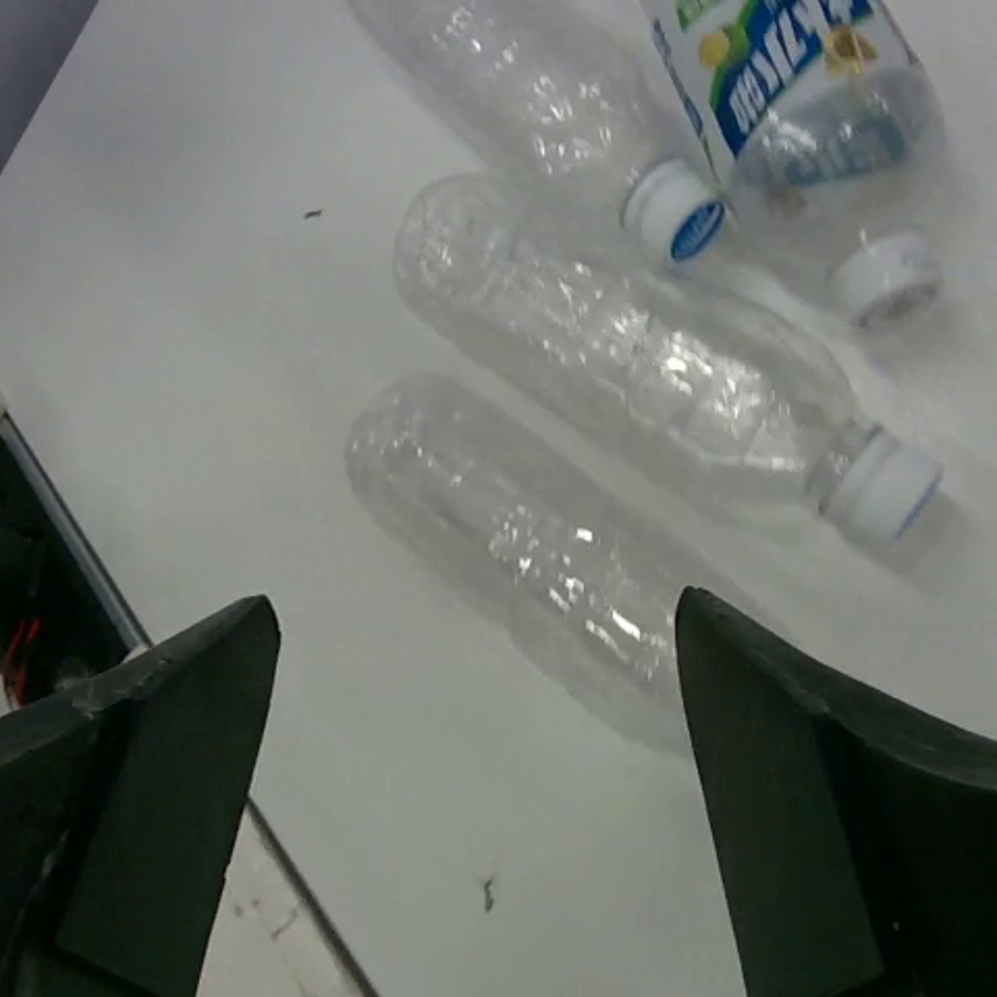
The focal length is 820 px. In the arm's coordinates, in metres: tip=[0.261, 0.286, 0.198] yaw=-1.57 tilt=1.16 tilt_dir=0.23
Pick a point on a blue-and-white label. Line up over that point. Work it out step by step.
Blue-and-white label: at (792, 84)
Spot straight below the gripper: (715, 650)
Error right in the image ≈ 0.054 m
Error up in the image ≈ 0.160 m
Image right, in the arm's axes = (cos(yaw), sin(yaw)) = (cos(-1.57), sin(-1.57)) = (0.001, -1.000)
Image up, in the arm's axes = (-sin(yaw), cos(yaw)) = (1.000, 0.001)
Move = error right * image right + error up * image up = 0.054 * (0.001, -1.000) + 0.160 * (1.000, 0.001) = (0.160, -0.054) m
Goal = tip + move = (0.261, 0.286) + (0.160, -0.054) = (0.421, 0.232) m
Length of the move = sqrt(0.160^2 + (-0.054)^2) = 0.169 m
Lined up already (within 0.02 m)? 0.169 >= 0.02, so no
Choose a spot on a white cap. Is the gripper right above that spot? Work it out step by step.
White cap: at (883, 489)
Spot straight below the gripper: (715, 650)
Error right in the image ≈ 0.063 m
Error up in the image ≈ 0.041 m
Image right, in the arm's axes = (cos(yaw), sin(yaw)) = (cos(-1.57), sin(-1.57)) = (0.001, -1.000)
Image up, in the arm's axes = (-sin(yaw), cos(yaw)) = (1.000, 0.001)
Move = error right * image right + error up * image up = 0.063 * (0.001, -1.000) + 0.041 * (1.000, 0.001) = (0.041, -0.063) m
Goal = tip + move = (0.261, 0.286) + (0.041, -0.063) = (0.302, 0.223) m
Length of the move = sqrt(0.041^2 + (-0.063)^2) = 0.075 m
Lined up (within 0.02 m)? 0.075 >= 0.02, so no
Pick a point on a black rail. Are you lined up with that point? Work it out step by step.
Black rail: at (65, 582)
Spot straight below the gripper: (715, 650)
Error right in the image ≈ -0.363 m
Error up in the image ≈ 0.050 m
Image right, in the arm's axes = (cos(yaw), sin(yaw)) = (cos(-1.57), sin(-1.57)) = (0.001, -1.000)
Image up, in the arm's axes = (-sin(yaw), cos(yaw)) = (1.000, 0.001)
Move = error right * image right + error up * image up = -0.363 * (0.001, -1.000) + 0.050 * (1.000, 0.001) = (0.050, 0.363) m
Goal = tip + move = (0.261, 0.286) + (0.050, 0.363) = (0.311, 0.649) m
Length of the move = sqrt(0.050^2 + 0.363^2) = 0.366 m
Lined up (within 0.02 m)? 0.366 >= 0.02, so no
